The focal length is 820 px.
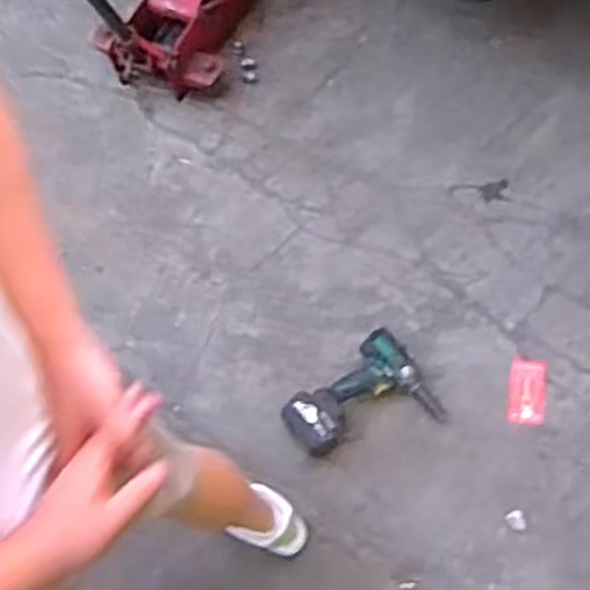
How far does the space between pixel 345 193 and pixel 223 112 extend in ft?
1.41

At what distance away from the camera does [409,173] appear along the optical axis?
2155 mm

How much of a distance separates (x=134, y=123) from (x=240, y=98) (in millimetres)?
293

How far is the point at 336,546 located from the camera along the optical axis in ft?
5.31

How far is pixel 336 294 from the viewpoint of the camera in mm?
2086

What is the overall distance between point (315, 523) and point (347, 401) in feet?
0.97

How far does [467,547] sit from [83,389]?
1.14 metres

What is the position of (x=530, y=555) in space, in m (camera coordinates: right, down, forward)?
(0.486, 0.539, 1.616)

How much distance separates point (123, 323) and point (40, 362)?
52.37 inches

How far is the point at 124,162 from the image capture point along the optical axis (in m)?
2.24

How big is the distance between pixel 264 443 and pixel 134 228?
69.8 cm

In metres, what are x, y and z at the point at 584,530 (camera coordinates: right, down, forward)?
(0.615, 0.499, 1.655)

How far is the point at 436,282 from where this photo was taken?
1.97m

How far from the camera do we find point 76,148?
7.414 ft

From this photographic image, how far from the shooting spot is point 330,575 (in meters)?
1.60

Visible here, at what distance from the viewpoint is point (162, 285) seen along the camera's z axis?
6.848 feet

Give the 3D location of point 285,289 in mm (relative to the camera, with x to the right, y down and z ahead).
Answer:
(-19, -5, 2067)

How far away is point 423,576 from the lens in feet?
5.23
